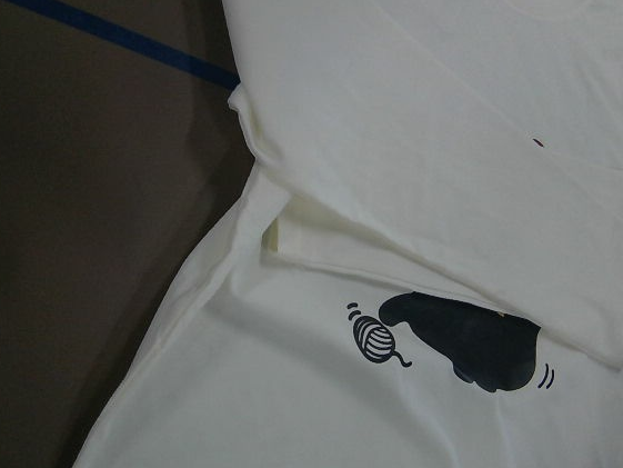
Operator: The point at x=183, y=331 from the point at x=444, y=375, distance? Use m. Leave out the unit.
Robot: 0.184
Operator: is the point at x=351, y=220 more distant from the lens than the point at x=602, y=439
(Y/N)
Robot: N
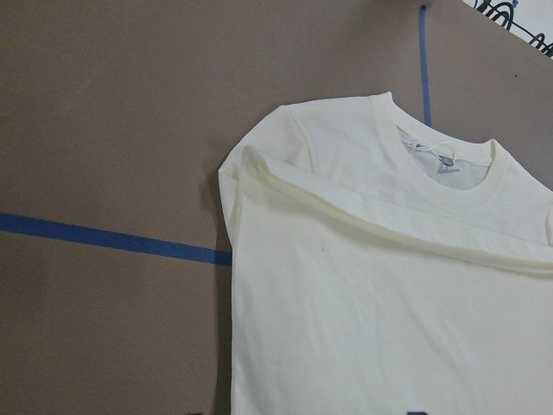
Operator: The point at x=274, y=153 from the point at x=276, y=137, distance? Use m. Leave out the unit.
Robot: 0.015
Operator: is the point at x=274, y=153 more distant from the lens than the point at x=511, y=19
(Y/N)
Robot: N
